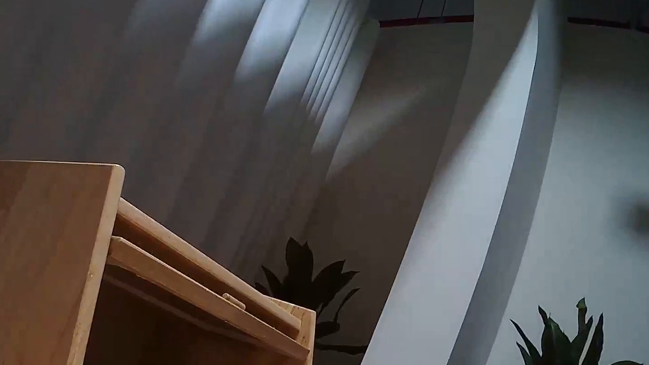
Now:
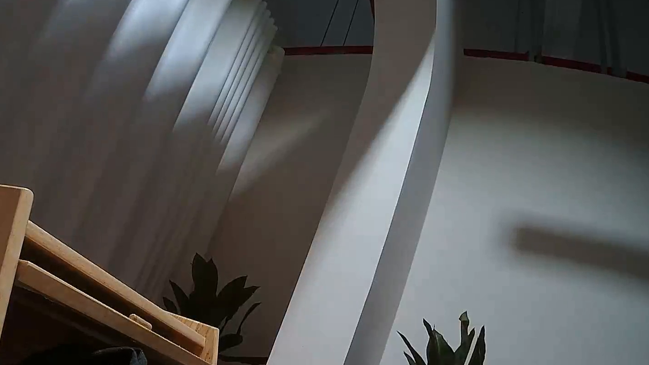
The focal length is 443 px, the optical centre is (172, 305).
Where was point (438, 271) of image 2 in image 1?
[554, 254]
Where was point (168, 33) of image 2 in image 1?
[256, 10]
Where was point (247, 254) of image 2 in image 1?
[344, 238]
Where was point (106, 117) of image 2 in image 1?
[197, 100]
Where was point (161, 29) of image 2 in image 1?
[249, 7]
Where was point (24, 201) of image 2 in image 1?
[115, 178]
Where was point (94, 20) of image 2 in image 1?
[182, 2]
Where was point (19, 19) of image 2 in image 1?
[107, 8]
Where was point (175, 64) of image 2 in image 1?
[265, 42]
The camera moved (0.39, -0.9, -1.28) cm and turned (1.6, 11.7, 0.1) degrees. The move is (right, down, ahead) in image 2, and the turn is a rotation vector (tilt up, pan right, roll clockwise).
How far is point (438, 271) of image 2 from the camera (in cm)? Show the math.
Same point in image 1: (554, 254)
Lens distortion: too large to triangulate
Depth ≈ 169.3 cm
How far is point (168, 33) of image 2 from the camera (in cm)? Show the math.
Same point in image 1: (256, 10)
Lens distortion: too large to triangulate
Depth ≈ 158.0 cm
